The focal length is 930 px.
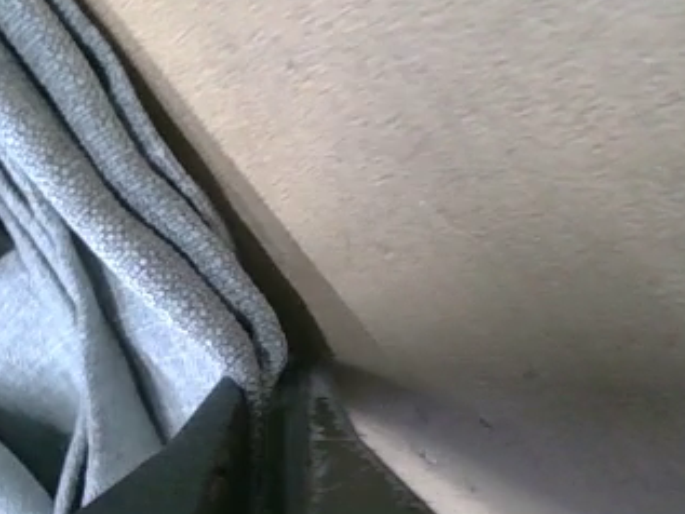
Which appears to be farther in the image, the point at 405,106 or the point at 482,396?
the point at 482,396

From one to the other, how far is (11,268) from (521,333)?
0.12 metres

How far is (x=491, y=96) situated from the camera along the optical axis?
0.10 m

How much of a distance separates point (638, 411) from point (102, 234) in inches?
3.35

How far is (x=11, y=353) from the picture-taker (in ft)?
0.68

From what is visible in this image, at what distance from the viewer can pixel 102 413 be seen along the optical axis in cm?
17.3

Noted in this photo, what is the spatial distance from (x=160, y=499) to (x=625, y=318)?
52 millimetres

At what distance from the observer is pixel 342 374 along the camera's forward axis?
0.477 feet

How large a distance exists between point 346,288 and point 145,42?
45 mm

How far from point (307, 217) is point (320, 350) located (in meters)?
0.03

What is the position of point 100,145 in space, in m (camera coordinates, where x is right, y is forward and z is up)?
(-0.037, 0.142, 0.017)

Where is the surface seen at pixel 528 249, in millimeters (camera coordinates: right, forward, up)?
(21, 104, 1)

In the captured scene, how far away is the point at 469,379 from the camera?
0.408 ft

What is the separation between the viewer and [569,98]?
89 mm

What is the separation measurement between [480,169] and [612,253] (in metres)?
0.02

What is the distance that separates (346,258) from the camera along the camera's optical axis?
0.419 ft

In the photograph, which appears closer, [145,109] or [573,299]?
[573,299]

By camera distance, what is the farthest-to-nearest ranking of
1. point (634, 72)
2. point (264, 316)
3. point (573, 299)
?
1. point (264, 316)
2. point (573, 299)
3. point (634, 72)

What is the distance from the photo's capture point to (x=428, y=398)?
0.13 meters

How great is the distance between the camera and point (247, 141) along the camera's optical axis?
128 mm

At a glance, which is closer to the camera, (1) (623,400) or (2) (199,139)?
(1) (623,400)

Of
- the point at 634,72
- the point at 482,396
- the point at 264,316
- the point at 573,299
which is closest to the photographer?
the point at 634,72

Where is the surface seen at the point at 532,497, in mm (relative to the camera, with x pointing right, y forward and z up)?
(26, 130, -33)
